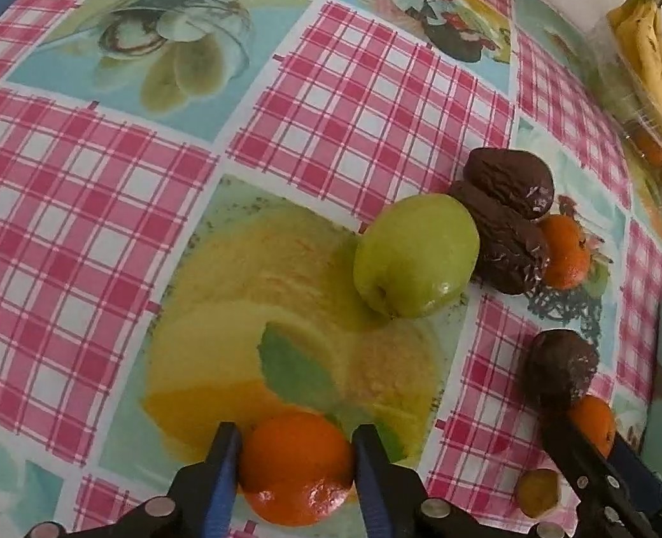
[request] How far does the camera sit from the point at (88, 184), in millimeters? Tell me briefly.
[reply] 123 mm from the camera.
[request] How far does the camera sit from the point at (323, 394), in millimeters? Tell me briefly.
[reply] 132 mm from the camera.
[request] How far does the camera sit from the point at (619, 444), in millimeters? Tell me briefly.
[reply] 144 mm from the camera.
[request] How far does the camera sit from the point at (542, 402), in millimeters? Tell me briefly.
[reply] 146 mm from the camera.
